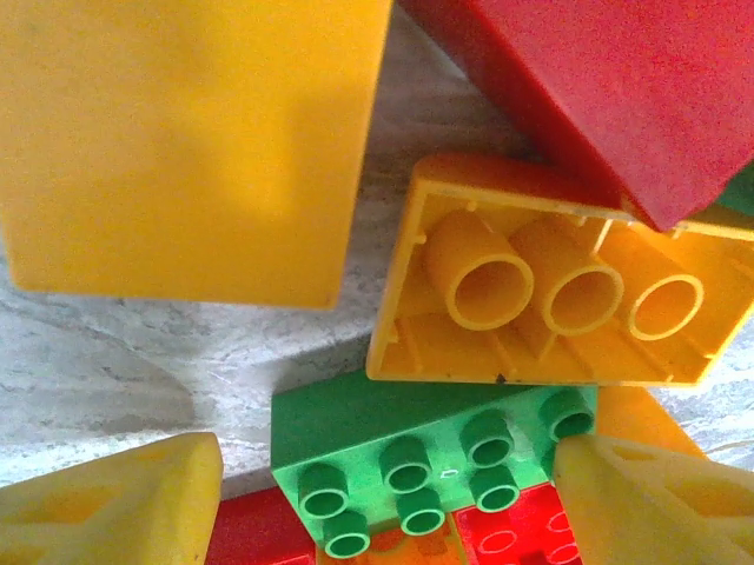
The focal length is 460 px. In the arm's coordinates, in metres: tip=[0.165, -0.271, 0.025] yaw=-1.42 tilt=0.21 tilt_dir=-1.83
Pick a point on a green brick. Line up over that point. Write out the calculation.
Green brick: at (437, 446)
Going straight down, the gripper lands at: (389, 456)
Error right in the image ~ 0.009 m
Error up in the image ~ 0.006 m
Image right, in the arm's axes = (cos(yaw), sin(yaw)) = (cos(-1.42), sin(-1.42)) = (0.150, -0.989)
Image up, in the arm's axes = (-sin(yaw), cos(yaw)) = (0.989, 0.150)
Move = error right * image right + error up * image up = 0.009 * (0.150, -0.989) + 0.006 * (0.989, 0.150) = (0.007, -0.008) m
Target = tip + move = (0.165, -0.271) + (0.007, -0.008) = (0.172, -0.279) m
Length of the move = sqrt(0.007**2 + (-0.008)**2) = 0.011 m
Lined up to begin with (within 0.02 m)? 0.011 < 0.02, so yes
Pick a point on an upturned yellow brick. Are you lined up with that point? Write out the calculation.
Upturned yellow brick: at (554, 294)
Going straight down, the gripper lands at: (389, 456)
Error right in the image ~ 0.024 m
Error up in the image ~ 0.040 m
Image right, in the arm's axes = (cos(yaw), sin(yaw)) = (cos(-1.42), sin(-1.42)) = (0.150, -0.989)
Image up, in the arm's axes = (-sin(yaw), cos(yaw)) = (0.989, 0.150)
Move = error right * image right + error up * image up = 0.024 * (0.150, -0.989) + 0.040 * (0.989, 0.150) = (0.043, -0.018) m
Target = tip + move = (0.165, -0.271) + (0.043, -0.018) = (0.208, -0.289) m
Length of the move = sqrt(0.043**2 + (-0.018)**2) = 0.047 m
Lined up (within 0.02 m)? 0.047 >= 0.02, so no
